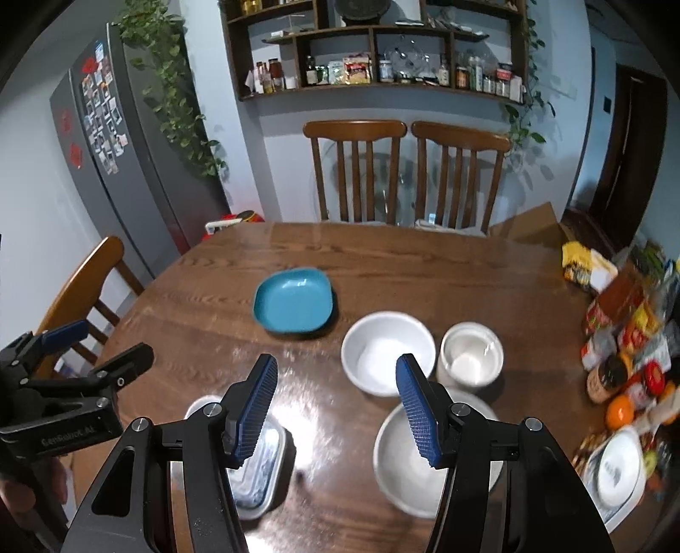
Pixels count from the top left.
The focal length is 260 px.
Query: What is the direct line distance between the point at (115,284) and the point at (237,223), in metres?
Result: 1.502
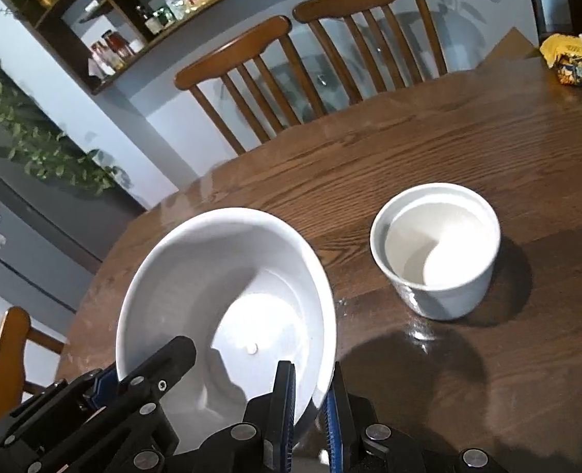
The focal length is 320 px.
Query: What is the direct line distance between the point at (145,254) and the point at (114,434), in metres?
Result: 0.458
